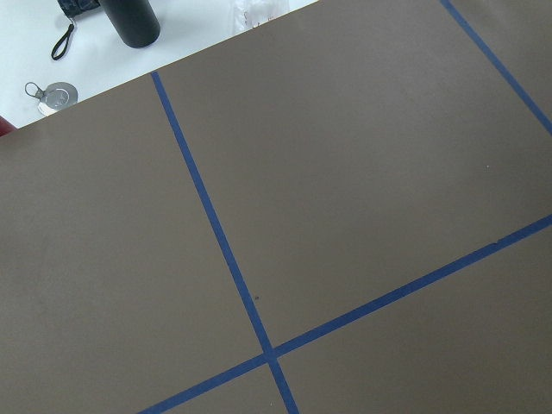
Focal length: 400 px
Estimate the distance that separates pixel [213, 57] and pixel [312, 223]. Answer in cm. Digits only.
27.6
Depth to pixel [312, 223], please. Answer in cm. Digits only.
46.2
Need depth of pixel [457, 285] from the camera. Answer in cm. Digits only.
42.4
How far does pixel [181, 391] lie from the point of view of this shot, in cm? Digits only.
41.6
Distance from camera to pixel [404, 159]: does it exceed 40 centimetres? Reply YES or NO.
YES.
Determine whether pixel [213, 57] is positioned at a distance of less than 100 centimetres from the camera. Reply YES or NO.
YES.
